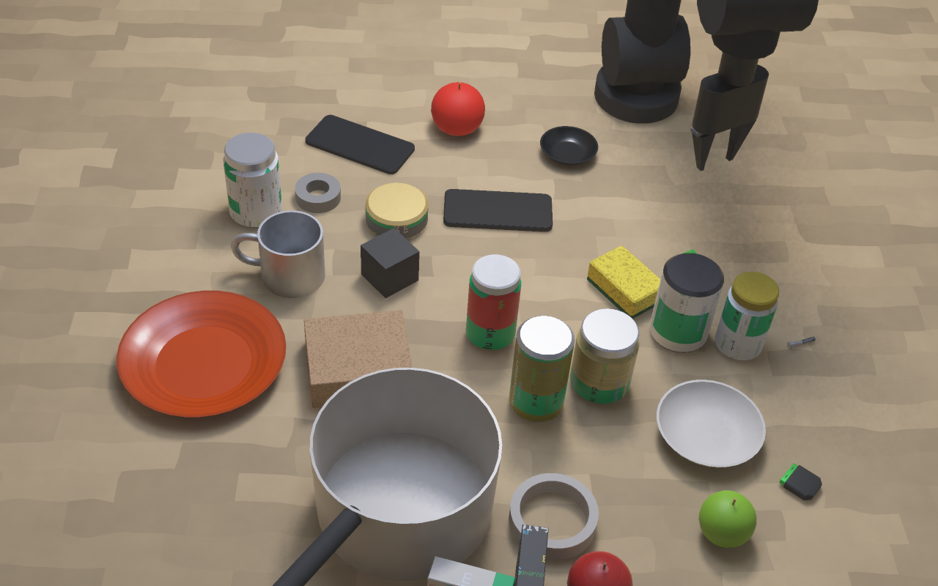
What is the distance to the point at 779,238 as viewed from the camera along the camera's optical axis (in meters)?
1.661

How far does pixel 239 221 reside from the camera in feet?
5.295

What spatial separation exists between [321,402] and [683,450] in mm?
426

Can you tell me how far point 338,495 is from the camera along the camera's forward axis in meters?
1.331

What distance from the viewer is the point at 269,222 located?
1.529 m

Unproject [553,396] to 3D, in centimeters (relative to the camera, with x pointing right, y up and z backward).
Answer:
(9.8, -12.0, -138.6)

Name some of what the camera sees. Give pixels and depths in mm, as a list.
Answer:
- jar [747, 316]: 1439 mm
- bowl [711, 423]: 1427 mm

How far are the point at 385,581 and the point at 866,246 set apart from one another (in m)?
0.835

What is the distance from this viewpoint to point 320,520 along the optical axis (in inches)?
50.75

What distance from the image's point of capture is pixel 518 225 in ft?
5.382

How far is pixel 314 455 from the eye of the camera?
4.117ft

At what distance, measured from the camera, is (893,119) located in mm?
1861

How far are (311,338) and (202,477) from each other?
209 mm

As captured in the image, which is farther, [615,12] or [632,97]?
[615,12]

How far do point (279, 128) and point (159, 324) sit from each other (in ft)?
1.371

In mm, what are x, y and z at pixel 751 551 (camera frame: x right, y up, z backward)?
(309, -283, -1314)

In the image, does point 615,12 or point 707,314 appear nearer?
point 707,314

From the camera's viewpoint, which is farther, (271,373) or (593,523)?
(271,373)
